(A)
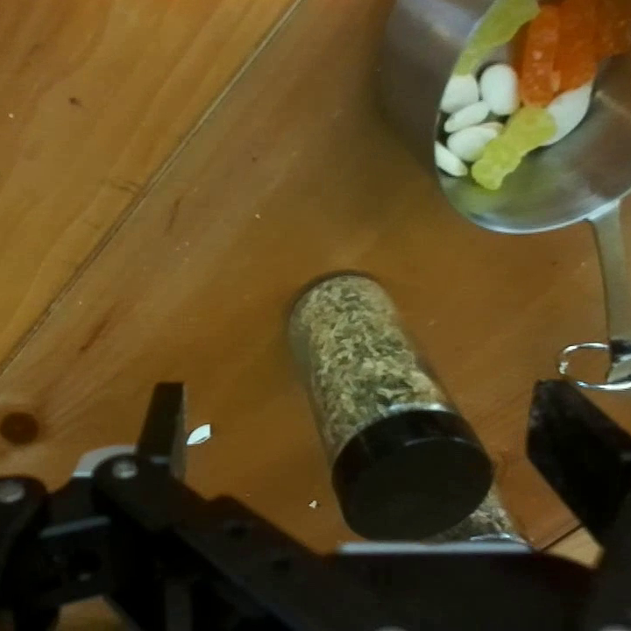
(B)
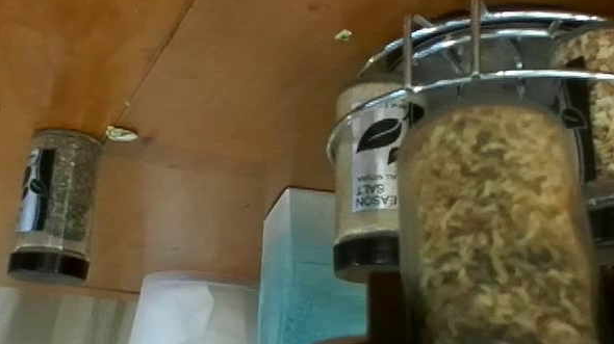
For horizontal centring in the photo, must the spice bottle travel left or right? right
